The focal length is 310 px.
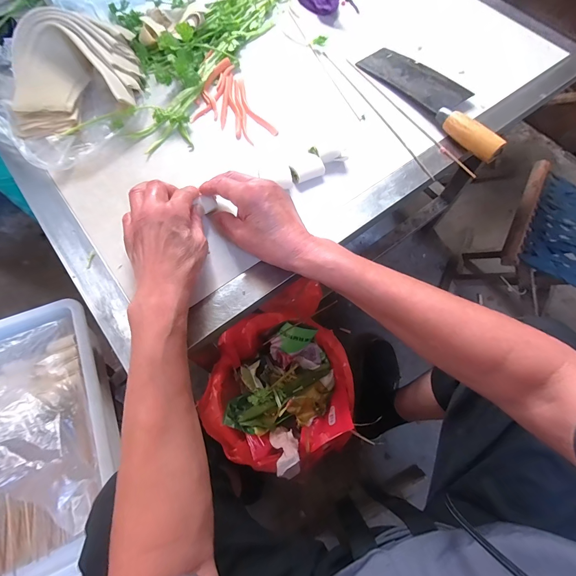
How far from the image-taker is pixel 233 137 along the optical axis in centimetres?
43.2

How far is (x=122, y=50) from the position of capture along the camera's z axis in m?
0.441

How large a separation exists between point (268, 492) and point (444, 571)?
1.651ft

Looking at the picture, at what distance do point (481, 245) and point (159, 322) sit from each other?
958 millimetres

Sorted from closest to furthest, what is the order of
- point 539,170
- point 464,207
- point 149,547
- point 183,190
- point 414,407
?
point 149,547
point 183,190
point 414,407
point 539,170
point 464,207

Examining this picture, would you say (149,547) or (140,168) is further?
(140,168)

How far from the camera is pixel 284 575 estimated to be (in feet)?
1.125

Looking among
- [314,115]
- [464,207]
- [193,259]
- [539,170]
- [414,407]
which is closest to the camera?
[193,259]

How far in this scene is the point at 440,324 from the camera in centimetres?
27.4

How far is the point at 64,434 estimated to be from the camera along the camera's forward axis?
0.373 metres

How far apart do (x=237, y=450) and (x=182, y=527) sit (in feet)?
0.929

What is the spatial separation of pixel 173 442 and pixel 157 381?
0.051 m

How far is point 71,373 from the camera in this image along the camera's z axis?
0.437 metres

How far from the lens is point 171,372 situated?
0.884 ft

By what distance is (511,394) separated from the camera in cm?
26.4

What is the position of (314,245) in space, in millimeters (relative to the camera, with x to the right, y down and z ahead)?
(27, -43, 313)

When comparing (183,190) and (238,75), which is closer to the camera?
(183,190)

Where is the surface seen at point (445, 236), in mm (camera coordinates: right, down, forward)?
(510, -166, 1005)

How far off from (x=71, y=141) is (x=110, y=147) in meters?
0.045

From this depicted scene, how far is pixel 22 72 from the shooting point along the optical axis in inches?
16.14

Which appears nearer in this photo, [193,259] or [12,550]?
[193,259]

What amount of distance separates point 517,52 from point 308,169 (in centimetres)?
52.4

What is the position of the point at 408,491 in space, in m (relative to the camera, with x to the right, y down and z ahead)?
(0.269, 0.453, 0.692)
